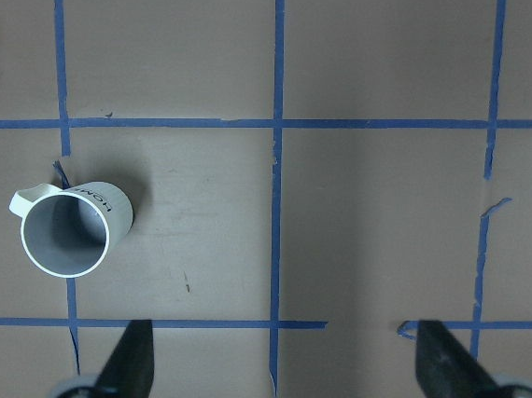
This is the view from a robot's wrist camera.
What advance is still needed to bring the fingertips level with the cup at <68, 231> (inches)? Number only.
12.5

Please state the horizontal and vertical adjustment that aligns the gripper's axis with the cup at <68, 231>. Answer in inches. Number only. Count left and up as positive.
[8.5, -1.6]

